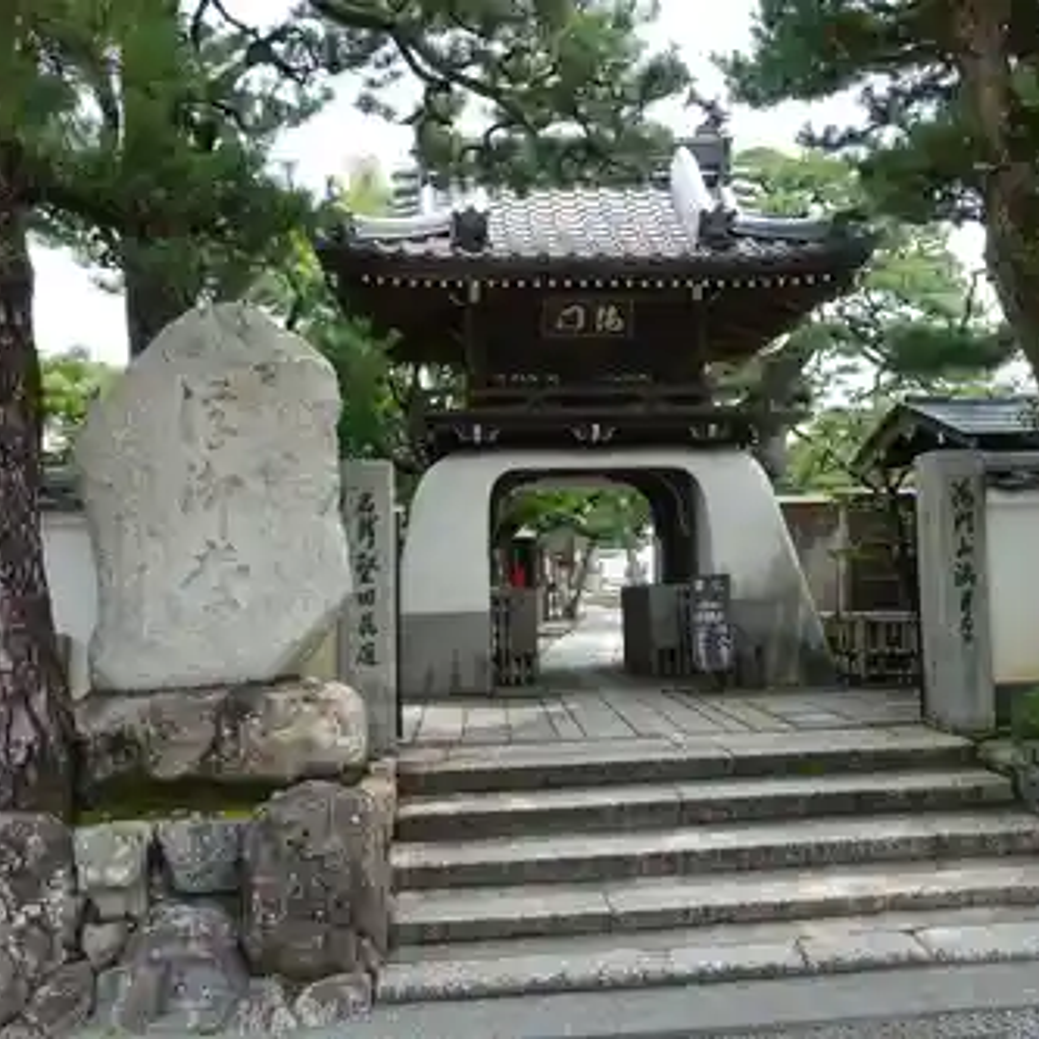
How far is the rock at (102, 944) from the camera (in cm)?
487.1
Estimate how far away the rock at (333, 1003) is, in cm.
473.8
